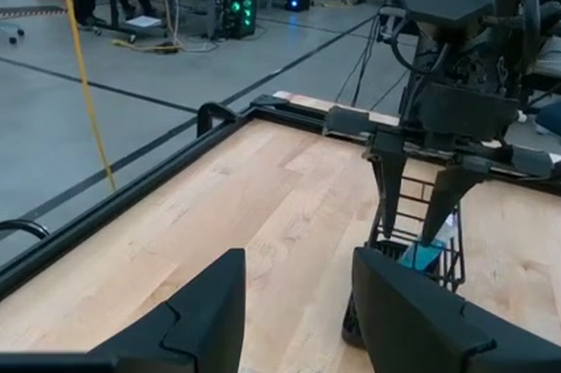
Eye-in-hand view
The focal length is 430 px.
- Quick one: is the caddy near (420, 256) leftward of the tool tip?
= no
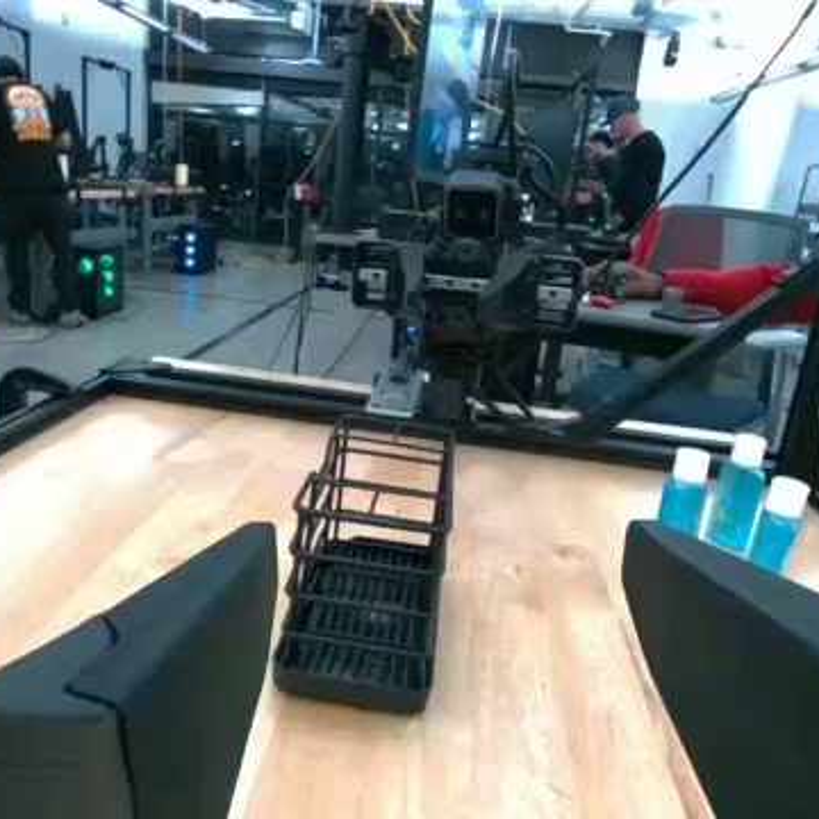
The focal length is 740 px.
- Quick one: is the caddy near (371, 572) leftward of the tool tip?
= yes
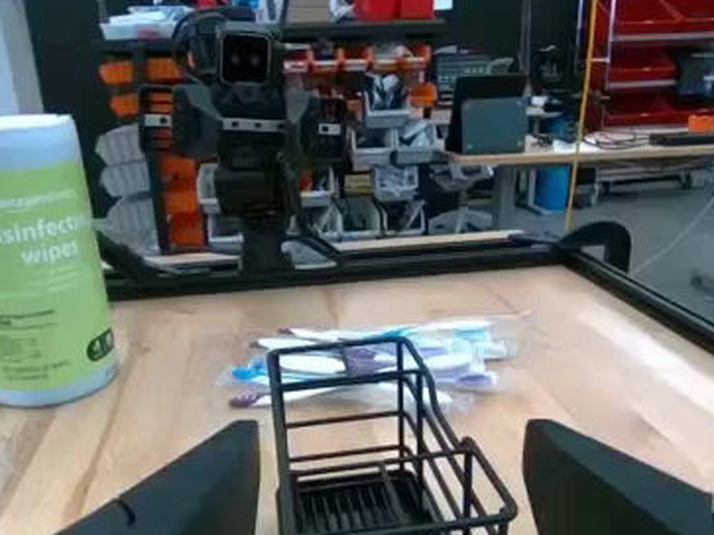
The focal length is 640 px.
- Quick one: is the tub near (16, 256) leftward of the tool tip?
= yes
